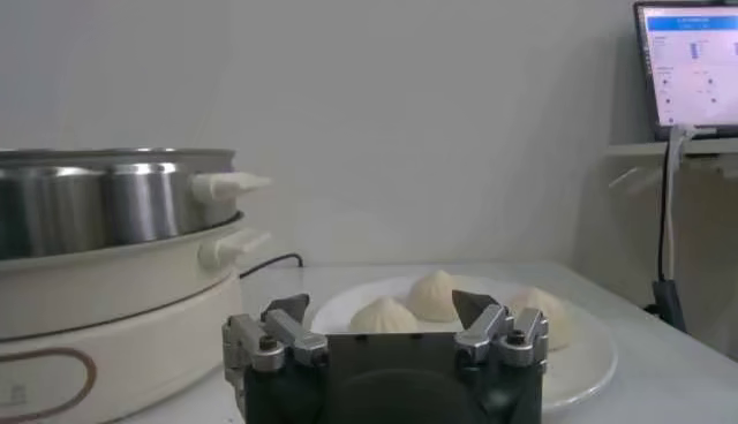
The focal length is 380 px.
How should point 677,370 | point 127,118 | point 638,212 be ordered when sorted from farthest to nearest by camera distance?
point 638,212 → point 127,118 → point 677,370

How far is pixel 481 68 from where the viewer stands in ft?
2.304

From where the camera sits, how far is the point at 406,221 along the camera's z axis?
2.418 feet

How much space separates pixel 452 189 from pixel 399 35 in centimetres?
29.5

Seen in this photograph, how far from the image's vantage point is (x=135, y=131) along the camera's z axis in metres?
0.641

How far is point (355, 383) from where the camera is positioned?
0.133 m

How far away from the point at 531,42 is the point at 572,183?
28.5 centimetres

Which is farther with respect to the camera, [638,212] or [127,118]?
[638,212]

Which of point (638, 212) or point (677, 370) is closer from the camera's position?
point (677, 370)

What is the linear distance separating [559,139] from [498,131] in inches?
5.01

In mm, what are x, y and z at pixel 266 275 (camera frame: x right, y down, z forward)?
(-187, 105, 672)

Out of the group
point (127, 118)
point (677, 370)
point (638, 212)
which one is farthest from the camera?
point (638, 212)

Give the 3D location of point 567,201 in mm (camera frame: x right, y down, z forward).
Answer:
(392, -31, 767)

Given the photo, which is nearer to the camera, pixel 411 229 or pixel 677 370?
pixel 677 370

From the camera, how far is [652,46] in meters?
0.681

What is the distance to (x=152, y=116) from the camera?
63.7 cm

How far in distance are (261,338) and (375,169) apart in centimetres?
57.7

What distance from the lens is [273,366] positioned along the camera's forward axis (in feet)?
0.465

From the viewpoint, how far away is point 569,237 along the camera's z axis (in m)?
0.779

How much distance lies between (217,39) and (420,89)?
0.352 m

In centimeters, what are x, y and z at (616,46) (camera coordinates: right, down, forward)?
(46.7, -32.6, 72.7)

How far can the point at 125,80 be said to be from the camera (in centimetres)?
61.9

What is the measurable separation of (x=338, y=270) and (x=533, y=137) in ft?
1.486
